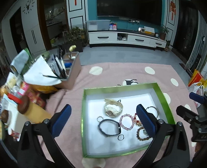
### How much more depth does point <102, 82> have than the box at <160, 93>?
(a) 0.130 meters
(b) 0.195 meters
a

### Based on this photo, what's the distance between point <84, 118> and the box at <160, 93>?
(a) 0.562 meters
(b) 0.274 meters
b

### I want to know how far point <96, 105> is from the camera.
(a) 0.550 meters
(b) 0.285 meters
b

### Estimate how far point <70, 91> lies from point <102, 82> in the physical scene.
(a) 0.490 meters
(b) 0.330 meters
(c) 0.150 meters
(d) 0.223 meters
c

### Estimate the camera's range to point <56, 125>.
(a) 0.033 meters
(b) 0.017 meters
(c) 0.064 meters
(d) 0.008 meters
c

